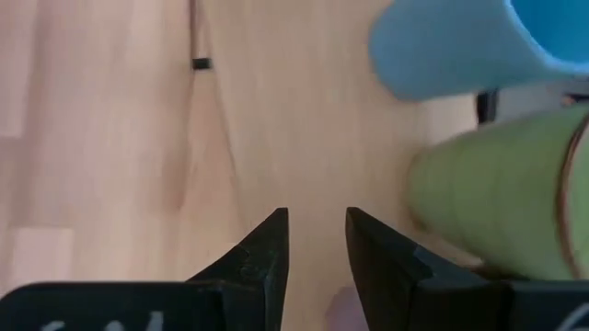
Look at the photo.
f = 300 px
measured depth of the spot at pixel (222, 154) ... 12.6 inches
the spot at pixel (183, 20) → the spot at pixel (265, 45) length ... 6.8 inches
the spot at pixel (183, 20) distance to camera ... 12.1 inches
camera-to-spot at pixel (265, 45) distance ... 7.3 inches
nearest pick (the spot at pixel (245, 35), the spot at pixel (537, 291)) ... the spot at pixel (537, 291)
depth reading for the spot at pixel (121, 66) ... 11.3 inches
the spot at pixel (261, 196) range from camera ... 7.3 inches
